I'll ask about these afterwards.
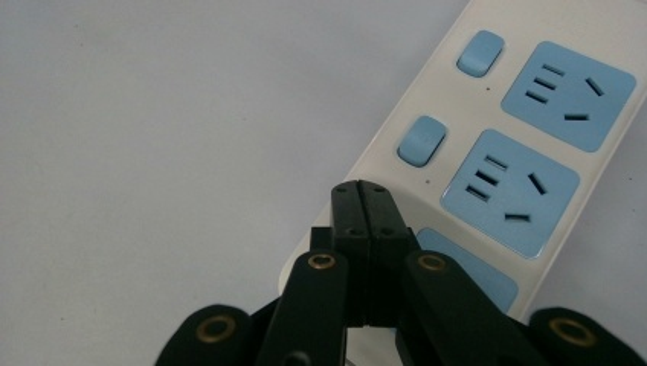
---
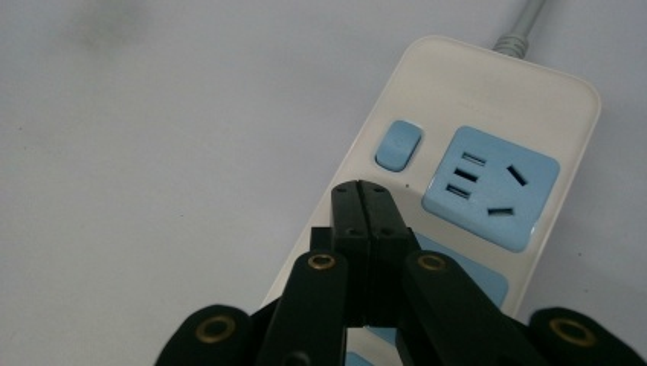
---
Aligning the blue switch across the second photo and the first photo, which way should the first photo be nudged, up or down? down
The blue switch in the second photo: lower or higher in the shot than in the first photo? lower
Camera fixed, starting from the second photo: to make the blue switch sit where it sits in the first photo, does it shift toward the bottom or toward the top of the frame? toward the top
